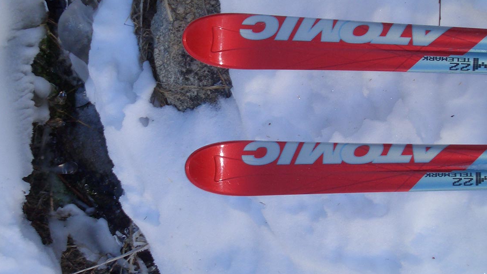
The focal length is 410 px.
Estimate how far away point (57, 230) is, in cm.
97.9
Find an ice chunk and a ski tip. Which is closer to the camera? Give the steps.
Ice chunk: pixel (77, 29), depth ≈ 94.4 cm
Ski tip: pixel (210, 168), depth ≈ 82.3 cm
Comparison: 82.3 < 94.4
Closer: ski tip
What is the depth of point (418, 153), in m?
0.809
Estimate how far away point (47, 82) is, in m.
0.977
